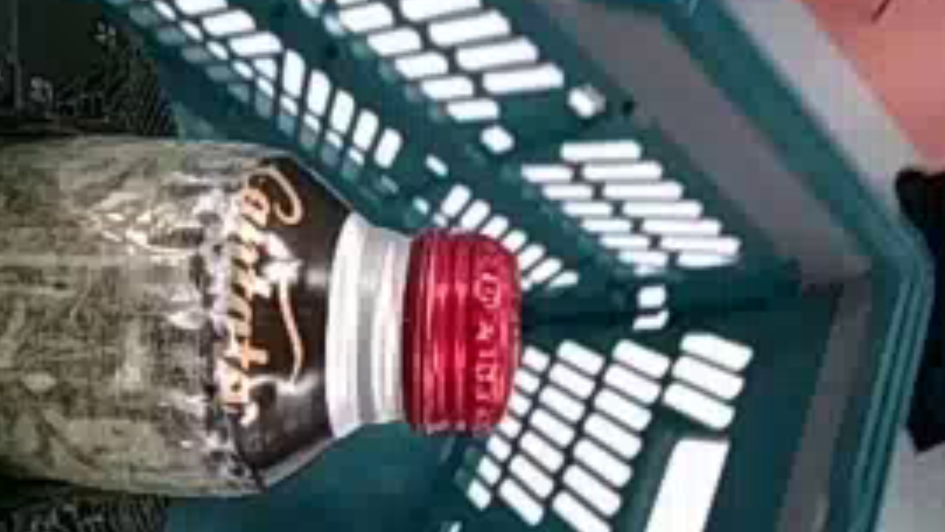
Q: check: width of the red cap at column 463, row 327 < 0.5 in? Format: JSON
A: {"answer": false}
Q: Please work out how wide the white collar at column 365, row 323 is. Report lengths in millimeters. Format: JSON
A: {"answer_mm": 14}
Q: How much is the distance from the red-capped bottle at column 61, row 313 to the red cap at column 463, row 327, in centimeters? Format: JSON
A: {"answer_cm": 8}
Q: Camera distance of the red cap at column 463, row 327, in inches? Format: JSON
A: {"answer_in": 6}
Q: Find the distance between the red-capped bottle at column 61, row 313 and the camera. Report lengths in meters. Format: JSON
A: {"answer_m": 0.14}
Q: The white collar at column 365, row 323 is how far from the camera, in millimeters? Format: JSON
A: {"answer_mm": 147}
